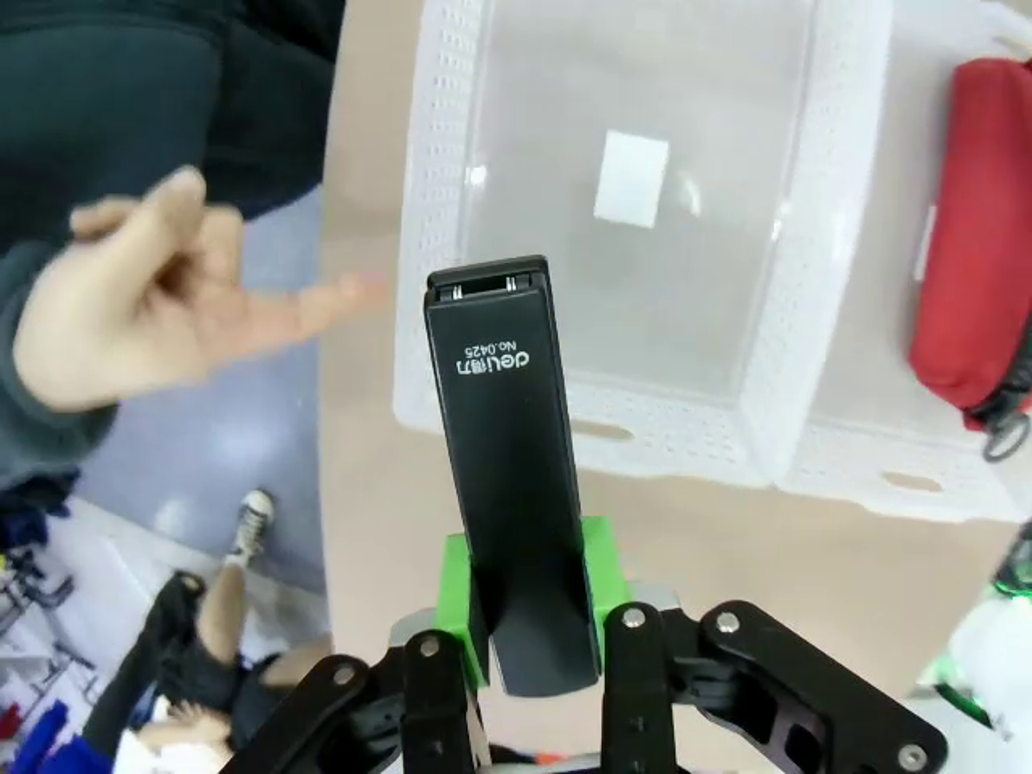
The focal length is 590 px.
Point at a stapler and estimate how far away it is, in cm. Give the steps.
Position in the image: (518, 484)
Edges: (455, 488), (574, 471)
Span in the image = sqrt((574 - 455)^2 + (488 - 471)^2) = 120 px
Actual span: about 2.7 cm
Distance = focal length * actual span / span in the image = 590 * 2.7 / 120 = 13.3 cm
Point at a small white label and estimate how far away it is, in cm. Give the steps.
Position in the image: (631, 179)
Edges: (599, 173), (661, 186)
Span in the image = sqrt((661 - 599)^2 + (186 - 173)^2) = 63 px
Actual span: about 3.6 cm
Distance = focal length * actual span / span in the image = 590 * 3.6 / 63 = 33.7 cm
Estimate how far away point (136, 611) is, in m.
2.08
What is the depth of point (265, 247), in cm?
129.3
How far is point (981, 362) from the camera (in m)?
0.25
